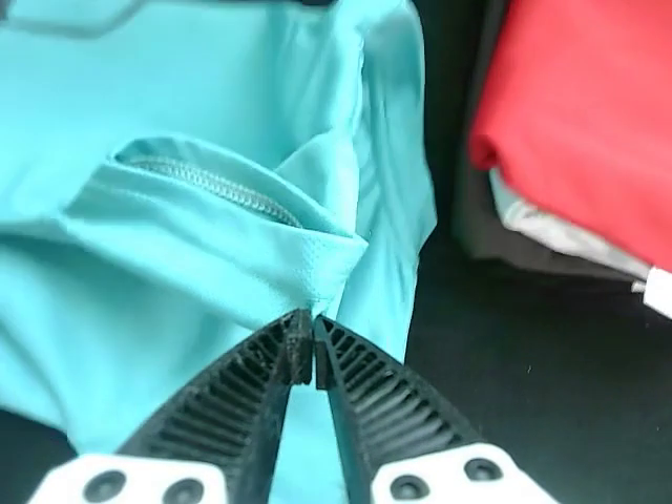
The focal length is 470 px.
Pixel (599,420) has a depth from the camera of 235 millimetres.
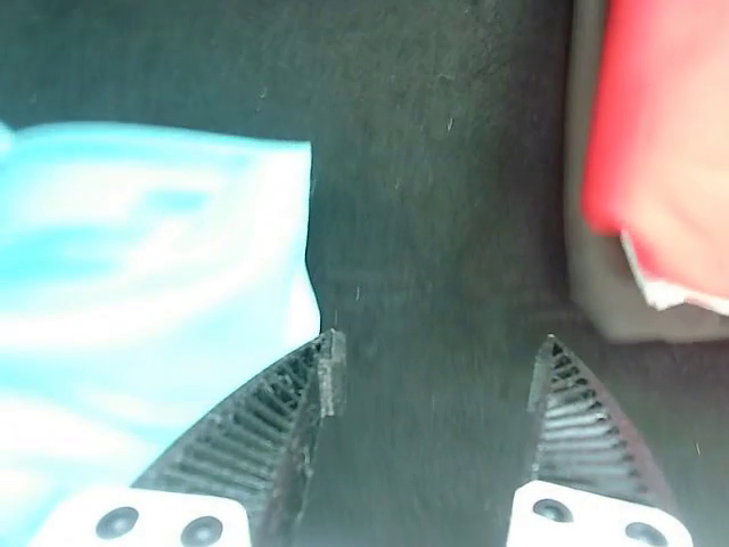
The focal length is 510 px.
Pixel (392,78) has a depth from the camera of 185 millimetres.
